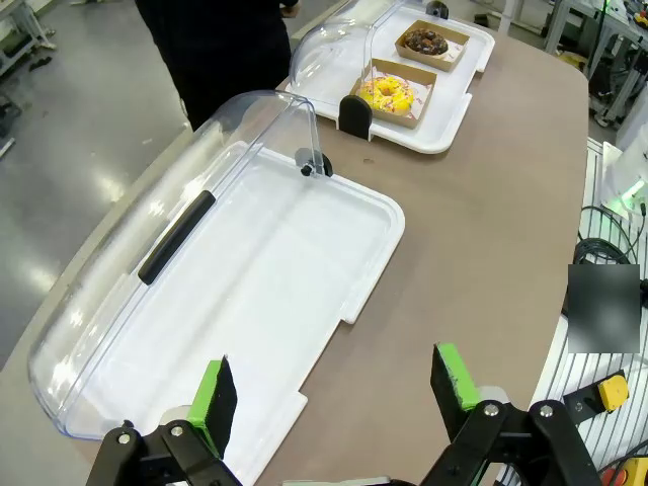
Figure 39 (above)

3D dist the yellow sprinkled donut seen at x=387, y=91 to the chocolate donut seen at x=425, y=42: 202 mm
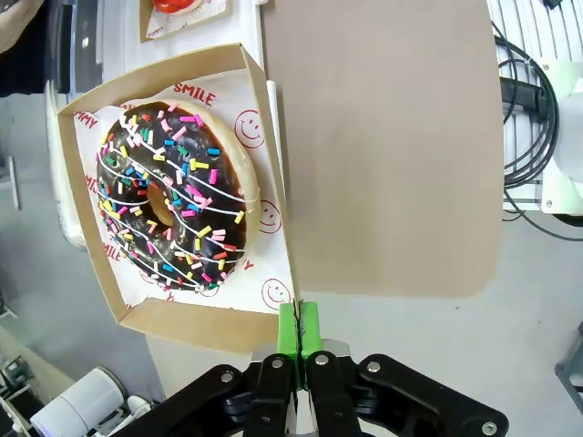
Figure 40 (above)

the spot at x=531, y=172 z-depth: 374 mm
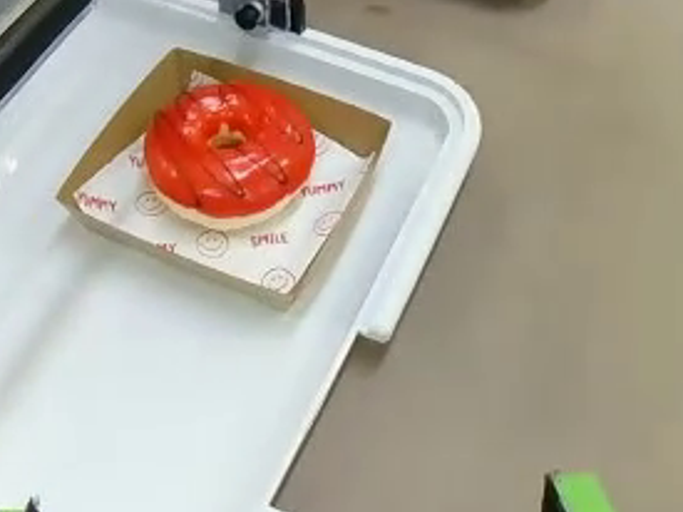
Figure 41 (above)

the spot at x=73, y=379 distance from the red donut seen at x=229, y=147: 149 mm
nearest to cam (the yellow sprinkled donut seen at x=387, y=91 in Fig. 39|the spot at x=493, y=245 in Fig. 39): The spot at x=493, y=245 in Fig. 39
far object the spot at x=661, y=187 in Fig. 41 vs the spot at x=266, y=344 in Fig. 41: The spot at x=661, y=187 in Fig. 41
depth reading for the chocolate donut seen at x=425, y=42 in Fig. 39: 664 mm
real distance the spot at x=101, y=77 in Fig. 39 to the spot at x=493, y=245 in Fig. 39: 3039 mm
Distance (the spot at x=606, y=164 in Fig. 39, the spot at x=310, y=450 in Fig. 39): 919 mm
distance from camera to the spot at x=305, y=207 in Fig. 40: 398 mm
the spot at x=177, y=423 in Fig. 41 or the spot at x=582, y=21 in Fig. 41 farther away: The spot at x=582, y=21 in Fig. 41
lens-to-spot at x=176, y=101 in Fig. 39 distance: 2052 mm
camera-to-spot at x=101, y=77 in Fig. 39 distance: 2326 mm
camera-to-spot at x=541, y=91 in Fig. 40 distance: 347 mm
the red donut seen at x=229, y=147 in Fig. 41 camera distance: 480 mm
